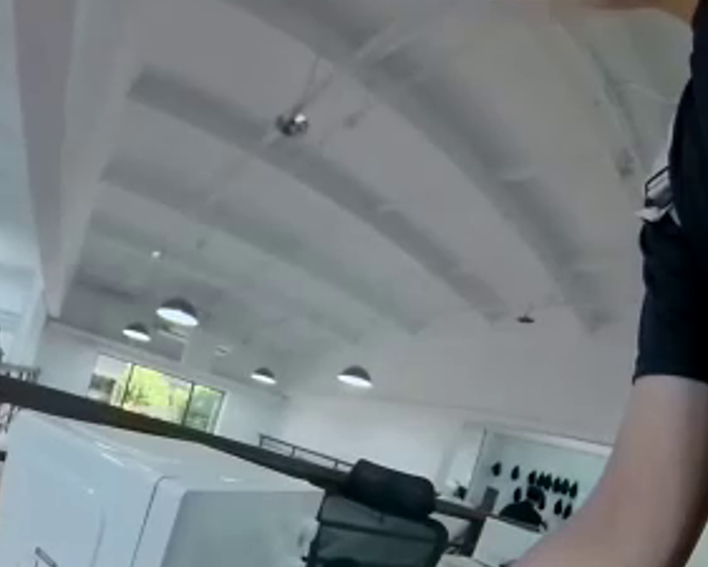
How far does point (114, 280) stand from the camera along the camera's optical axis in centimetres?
572.6

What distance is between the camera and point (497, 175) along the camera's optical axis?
3677 mm

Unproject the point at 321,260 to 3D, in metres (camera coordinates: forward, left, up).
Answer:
(5.640, 0.442, 0.319)

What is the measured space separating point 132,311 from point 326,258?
3280mm

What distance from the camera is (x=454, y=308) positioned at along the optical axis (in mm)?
6161

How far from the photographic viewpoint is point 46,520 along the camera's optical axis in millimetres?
252

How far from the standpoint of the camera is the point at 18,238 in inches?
165.56

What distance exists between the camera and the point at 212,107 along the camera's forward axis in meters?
3.416

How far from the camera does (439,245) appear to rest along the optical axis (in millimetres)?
4939

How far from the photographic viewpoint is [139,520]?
0.792ft

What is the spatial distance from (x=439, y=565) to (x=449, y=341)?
4.826 m

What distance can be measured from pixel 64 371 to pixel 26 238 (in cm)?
224.5

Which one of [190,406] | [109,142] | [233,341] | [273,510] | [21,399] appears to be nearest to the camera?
[273,510]

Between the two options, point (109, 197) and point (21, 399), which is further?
point (109, 197)

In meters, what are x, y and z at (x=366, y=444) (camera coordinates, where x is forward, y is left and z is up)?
(5.819, -0.316, -2.431)

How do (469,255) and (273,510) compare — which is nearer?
(273,510)

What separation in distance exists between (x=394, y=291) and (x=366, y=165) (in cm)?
248.4

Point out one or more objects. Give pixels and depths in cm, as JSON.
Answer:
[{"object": "microwave", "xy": [132, 525], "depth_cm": 23.9}]
